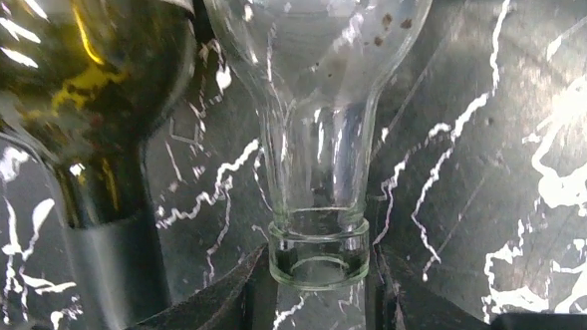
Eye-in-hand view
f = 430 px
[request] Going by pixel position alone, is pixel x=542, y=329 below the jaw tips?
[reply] yes
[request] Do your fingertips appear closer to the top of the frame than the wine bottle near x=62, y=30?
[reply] no
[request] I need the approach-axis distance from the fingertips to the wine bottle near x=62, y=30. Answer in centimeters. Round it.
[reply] 2 cm
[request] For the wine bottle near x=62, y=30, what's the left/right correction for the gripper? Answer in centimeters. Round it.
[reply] left by 6 cm
